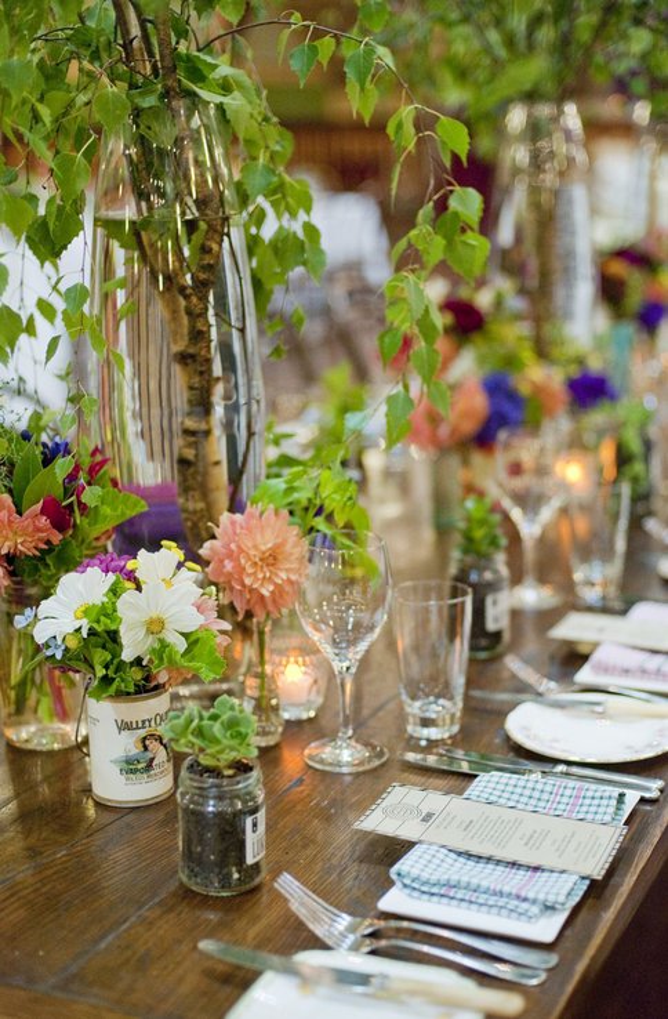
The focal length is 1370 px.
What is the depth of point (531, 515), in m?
1.99
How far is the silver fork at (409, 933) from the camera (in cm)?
97.6
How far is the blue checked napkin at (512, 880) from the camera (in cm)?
104.0
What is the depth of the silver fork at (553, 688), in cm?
154.0
